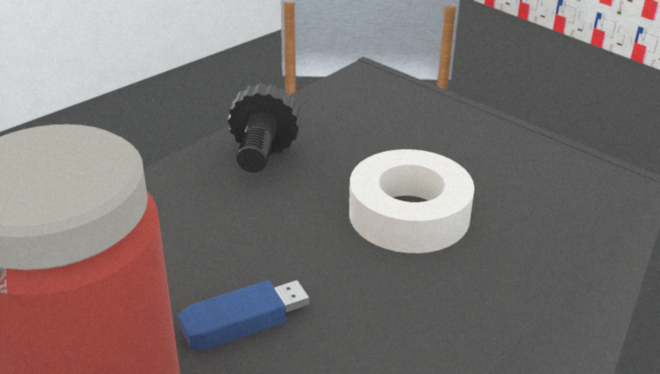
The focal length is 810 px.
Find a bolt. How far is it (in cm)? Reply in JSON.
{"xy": [262, 124], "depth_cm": 42.1}
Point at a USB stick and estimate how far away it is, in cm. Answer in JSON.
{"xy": [240, 313], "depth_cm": 33.1}
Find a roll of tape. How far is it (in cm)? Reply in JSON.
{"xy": [406, 218], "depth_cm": 37.0}
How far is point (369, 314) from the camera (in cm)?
34.6
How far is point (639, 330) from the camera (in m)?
2.198
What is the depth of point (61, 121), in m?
3.056
